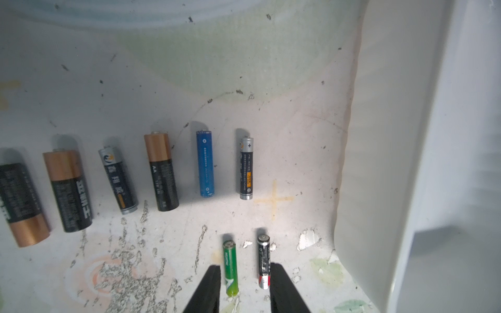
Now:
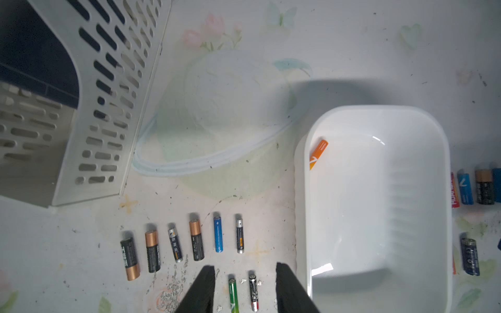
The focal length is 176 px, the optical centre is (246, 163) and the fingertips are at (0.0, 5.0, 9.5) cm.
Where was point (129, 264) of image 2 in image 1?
[15, 216]
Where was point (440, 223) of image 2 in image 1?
out of view
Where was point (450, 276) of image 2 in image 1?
out of view
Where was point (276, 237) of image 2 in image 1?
[307, 176]
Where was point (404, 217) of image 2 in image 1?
out of view
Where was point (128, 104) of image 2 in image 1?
out of view
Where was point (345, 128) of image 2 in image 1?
out of view
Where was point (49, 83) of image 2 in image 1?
out of view
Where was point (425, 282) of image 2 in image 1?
out of view
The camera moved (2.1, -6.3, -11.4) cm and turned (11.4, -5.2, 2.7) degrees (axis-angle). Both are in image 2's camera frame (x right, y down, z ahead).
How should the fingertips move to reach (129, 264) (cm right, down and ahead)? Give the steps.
In image 1: (15, 216)
Lens distortion: small
Corrected for the turn = (15, 216) rotated by (-11.4, 5.2, -2.7) degrees = (41, 259)
Parallax in x = 41 - 129 = -88 px
Pixels from centre = 41 - 246 = -205 px
Depth = (focal length × move right - pixels from centre × move ahead) / parallax = (176 × 2.1 - (-205) × (-11.4)) / (-88) = (369.6 - 2337) / (-88) = -1967.4 / (-88) = 22.4 cm
Right of the camera ≈ -14.9 cm
Down from the camera ≈ 12.1 cm
Offset = (right, down, depth) - fingertips = (-14.9, 12.1, 22.4) - (0.0, 5.0, 9.5) = (-14.9, 7.1, 12.9) cm
Would the fingertips close on that exact spot? no
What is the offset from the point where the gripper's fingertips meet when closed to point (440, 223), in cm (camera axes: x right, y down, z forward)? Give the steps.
In image 1: out of view, so can't triangulate
Estimated depth ≈ 19.5 cm
Right of the camera ≈ 21.6 cm
Down from the camera ≈ 6.3 cm
Offset = (right, down, depth) - fingertips = (21.6, 6.3, 19.5) - (0.0, 5.0, 9.5) = (21.6, 1.3, 10.0) cm
Would the fingertips close on that exact spot? no
